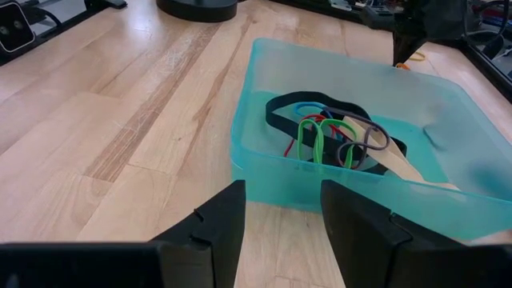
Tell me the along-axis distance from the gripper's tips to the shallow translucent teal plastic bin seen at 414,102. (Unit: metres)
0.236 metres
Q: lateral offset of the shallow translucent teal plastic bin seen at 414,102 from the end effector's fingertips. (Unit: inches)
right 7.5 inches
